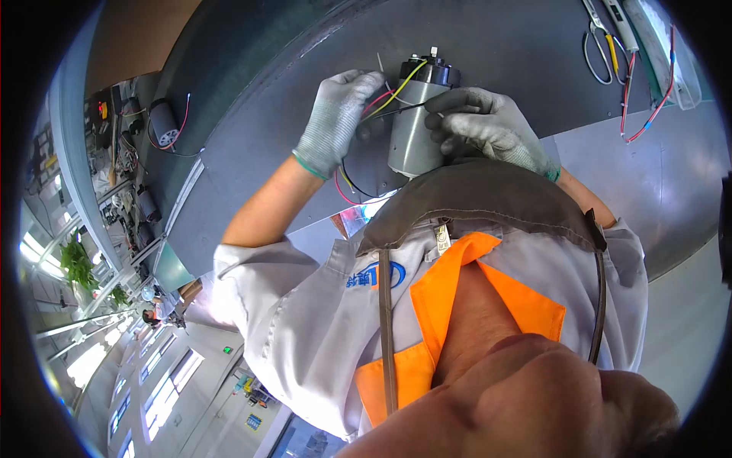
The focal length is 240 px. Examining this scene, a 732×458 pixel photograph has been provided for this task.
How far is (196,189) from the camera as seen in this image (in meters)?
0.63

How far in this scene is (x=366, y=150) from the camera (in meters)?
0.39

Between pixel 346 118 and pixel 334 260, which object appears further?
pixel 334 260

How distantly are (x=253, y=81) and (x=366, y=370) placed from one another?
53.0 cm

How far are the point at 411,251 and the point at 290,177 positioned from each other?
0.493 feet

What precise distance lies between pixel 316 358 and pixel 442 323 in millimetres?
96

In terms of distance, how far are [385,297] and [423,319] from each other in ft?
0.12

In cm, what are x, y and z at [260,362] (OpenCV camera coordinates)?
(-10.6, 11.7, 16.4)

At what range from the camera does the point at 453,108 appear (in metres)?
0.23

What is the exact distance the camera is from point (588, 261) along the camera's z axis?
0.433ft

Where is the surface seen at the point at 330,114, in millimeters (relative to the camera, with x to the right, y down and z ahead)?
(-49, -117, 212)

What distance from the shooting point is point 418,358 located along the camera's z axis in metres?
0.14

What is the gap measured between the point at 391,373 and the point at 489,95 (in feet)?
0.90

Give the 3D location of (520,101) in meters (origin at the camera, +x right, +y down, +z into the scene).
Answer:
(0.213, -0.195, 0.269)

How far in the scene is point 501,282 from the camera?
0.495 feet

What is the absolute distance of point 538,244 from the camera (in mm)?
160

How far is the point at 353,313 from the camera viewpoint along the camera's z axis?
0.583ft

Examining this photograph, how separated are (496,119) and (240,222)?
30.8 cm

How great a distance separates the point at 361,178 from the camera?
0.41 metres
